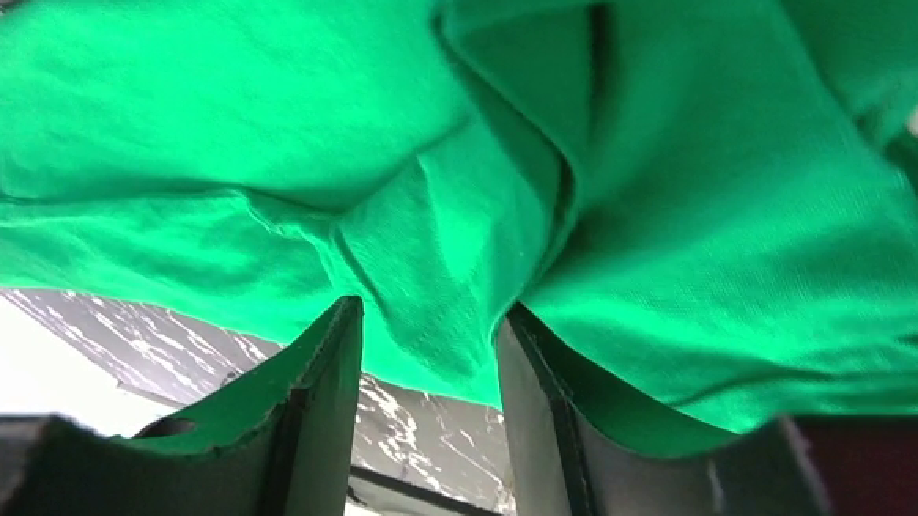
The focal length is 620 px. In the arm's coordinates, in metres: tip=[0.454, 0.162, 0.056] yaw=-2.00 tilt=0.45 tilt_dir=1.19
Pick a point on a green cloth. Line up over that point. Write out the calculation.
Green cloth: at (602, 85)
Going straight down, the gripper lands at: (467, 235)
Offset right in the image ≈ 0.024 m
Offset up in the image ≈ 0.053 m
Image right, in the arm's axes = (cos(yaw), sin(yaw)) = (cos(-2.00), sin(-2.00)) = (-0.416, -0.909)
Image up, in the arm's axes = (-sin(yaw), cos(yaw)) = (0.909, -0.416)
Move = offset right · image right + offset up · image up = 0.024 · (-0.416, -0.909) + 0.053 · (0.909, -0.416) = (0.038, -0.044) m
Goal = tip + move = (0.454, 0.162) + (0.038, -0.044) = (0.492, 0.118) m
Length of the move = √(0.038² + (-0.044)²) = 0.058 m
Lined up to begin with (within 0.02 m)? 0.058 ≥ 0.02, so no
